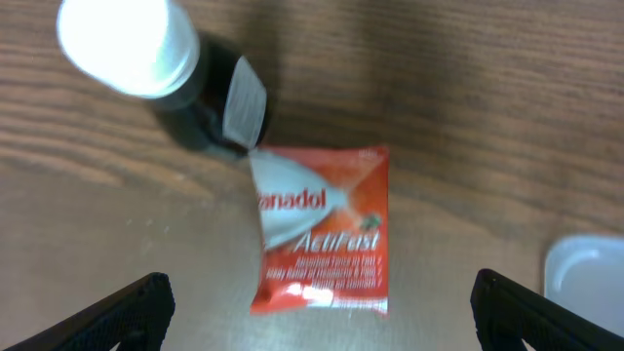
What move in the plane at right angles to the fingers makes the tool tip face the round white cap at <129, 39> head-on, in centimetres?
Answer:
4.7 cm to the left, then 6.8 cm up
How far forward must the end effector still travel before its fingertips come level with the round white cap at <129, 39>, in centimetres?
Answer:
~1.8 cm
